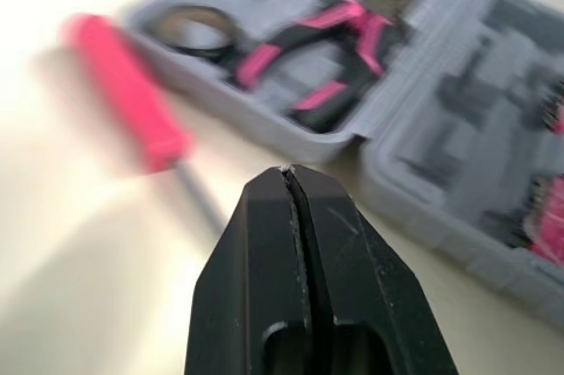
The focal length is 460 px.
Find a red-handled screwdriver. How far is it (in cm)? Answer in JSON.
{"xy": [106, 51], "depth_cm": 20.5}
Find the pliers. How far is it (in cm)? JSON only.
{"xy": [344, 19], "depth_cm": 23.5}
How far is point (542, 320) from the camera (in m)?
0.164
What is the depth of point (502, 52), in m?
0.255
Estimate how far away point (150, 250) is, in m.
0.168
